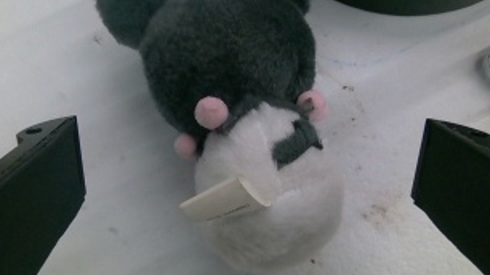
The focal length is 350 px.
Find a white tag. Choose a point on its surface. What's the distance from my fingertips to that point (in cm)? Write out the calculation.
Where the fingertips would meet: pixel (242, 134), depth ~ 11.4 cm
White tag: pixel (231, 199), depth ~ 8.7 cm
Ahead = object depth - fingertip depth = 8.7 - 11.4 = -2.7 cm
Right of the fingertips ~ -0.5 cm
Down from the fingertips ~ 1.4 cm
Distance = sqrt(ahead**2 + right**2 + down**2) = sqrt((-2.7)**2 + (-0.5)**2 + 1.4**2) = 3.1 cm
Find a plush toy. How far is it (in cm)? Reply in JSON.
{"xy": [221, 37], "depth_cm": 10.9}
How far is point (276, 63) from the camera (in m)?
0.110
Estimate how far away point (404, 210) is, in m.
0.144
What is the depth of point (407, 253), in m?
0.140
